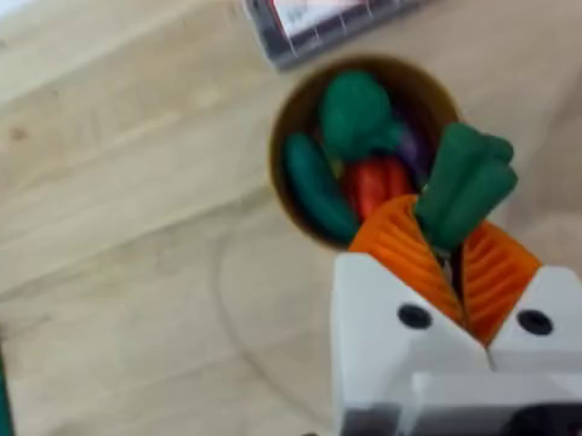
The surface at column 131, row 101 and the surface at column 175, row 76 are 54 millimetres apart.
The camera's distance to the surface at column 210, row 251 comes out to 436 millimetres.
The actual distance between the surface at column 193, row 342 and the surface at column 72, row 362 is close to 128 millimetres.
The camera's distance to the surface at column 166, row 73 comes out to 479 millimetres.
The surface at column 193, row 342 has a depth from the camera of 422 millimetres.
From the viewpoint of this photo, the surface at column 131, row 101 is 483 millimetres away.
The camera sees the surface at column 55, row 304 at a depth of 462 millimetres.
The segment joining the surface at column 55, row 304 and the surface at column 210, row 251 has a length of 172 millimetres.
